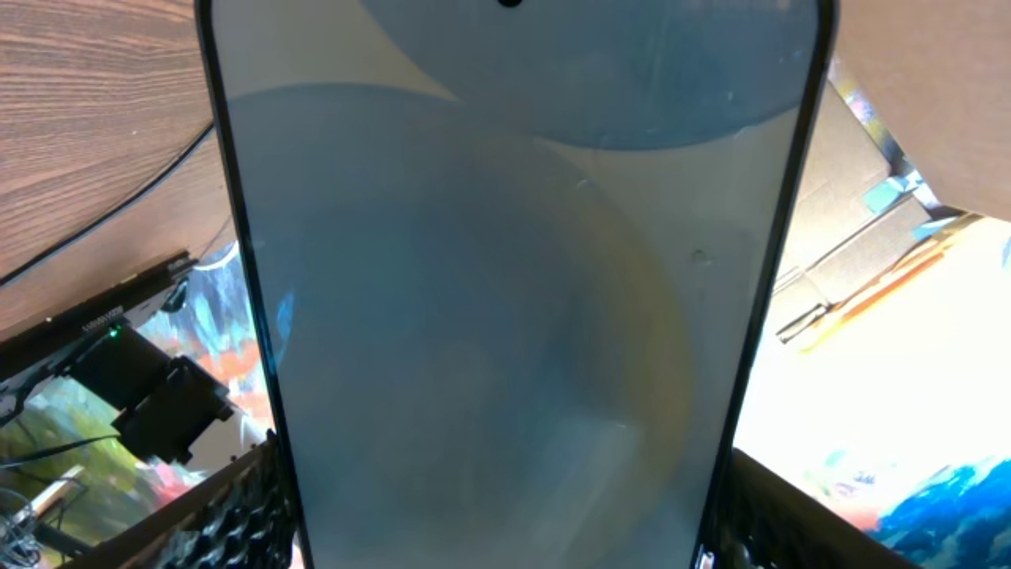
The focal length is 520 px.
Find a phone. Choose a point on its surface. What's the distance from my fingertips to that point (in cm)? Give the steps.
Where the fingertips would meet: at (501, 467), depth ≈ 9.5 cm
Phone: at (514, 163), depth ≈ 6.8 cm
Forward = object depth − fingertip depth = 6.8 − 9.5 = -2.7 cm
Right of the fingertips ≈ 0.2 cm
Down from the fingertips ≈ -5.0 cm
Distance = √(forward² + right² + down²) = √((-2.7)² + 0.2² + (-5.0)²) = 5.7 cm
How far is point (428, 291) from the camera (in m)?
0.07
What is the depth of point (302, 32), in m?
0.06
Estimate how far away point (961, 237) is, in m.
0.89
